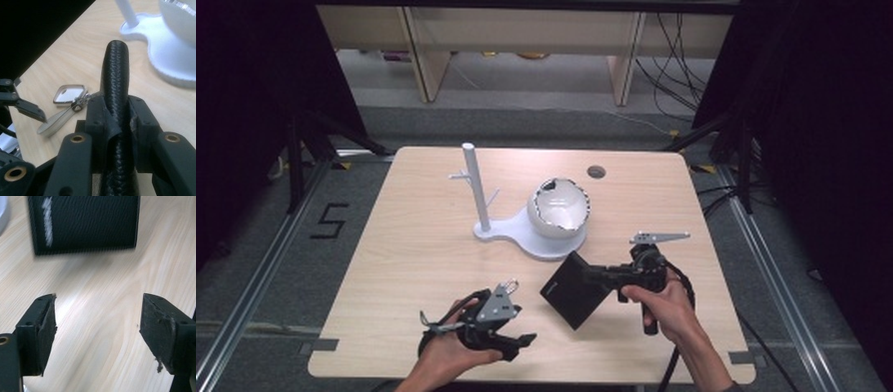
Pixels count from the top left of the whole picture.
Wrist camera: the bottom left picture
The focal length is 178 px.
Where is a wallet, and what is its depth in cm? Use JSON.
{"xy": [83, 222], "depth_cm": 14.2}
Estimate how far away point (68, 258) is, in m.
0.21
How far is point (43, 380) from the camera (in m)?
0.15
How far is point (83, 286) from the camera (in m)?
0.19
